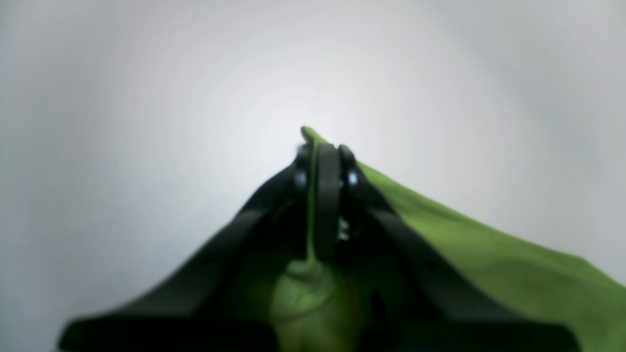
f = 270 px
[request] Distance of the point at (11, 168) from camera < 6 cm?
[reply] no
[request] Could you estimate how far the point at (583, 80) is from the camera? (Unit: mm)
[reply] 169 mm
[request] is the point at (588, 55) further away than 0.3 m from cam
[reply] no
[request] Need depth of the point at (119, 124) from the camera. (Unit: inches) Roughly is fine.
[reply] 6 in
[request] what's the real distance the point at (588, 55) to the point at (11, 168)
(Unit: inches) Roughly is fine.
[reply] 14 in
